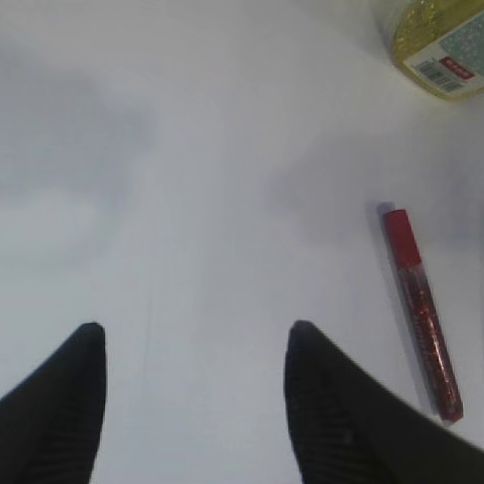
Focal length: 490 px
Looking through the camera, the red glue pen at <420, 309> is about 28.5 centimeters away.
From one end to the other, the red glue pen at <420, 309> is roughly 12.7 centimeters.
